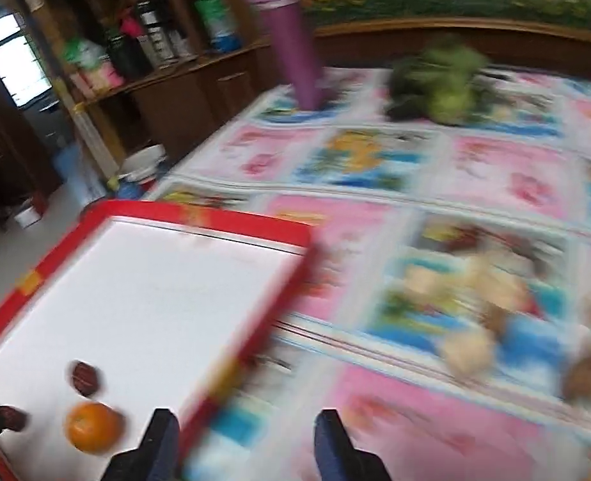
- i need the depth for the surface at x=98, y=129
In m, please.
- Around 1.898 m.
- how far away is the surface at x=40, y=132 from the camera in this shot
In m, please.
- It's roughly 3.365 m from the lens.
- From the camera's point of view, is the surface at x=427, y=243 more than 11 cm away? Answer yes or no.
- Yes.
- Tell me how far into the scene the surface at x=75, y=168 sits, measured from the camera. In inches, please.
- I'd say 133.4 in.
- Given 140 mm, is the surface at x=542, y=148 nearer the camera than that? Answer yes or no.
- No.
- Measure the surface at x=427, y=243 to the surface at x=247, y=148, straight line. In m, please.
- About 0.276 m, straight-line.
